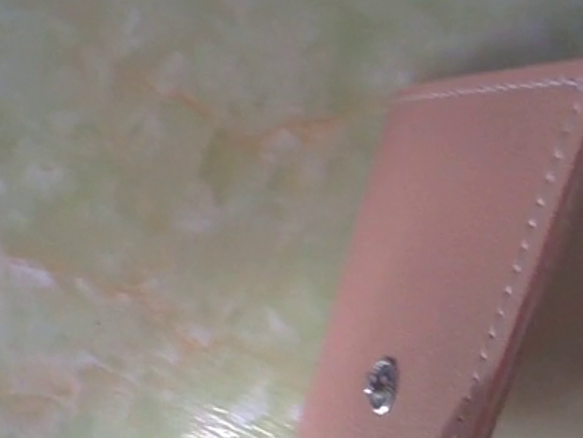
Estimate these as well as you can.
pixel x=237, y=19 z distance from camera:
17.7cm.
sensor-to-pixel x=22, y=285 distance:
20.4cm.
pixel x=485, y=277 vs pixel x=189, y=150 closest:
Pixel x=485, y=277.
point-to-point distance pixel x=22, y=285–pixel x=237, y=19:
10.6cm.
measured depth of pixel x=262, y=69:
17.3cm.
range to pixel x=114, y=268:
19.0cm.
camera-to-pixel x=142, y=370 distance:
18.5cm.
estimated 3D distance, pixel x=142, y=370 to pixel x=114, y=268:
3.1cm.
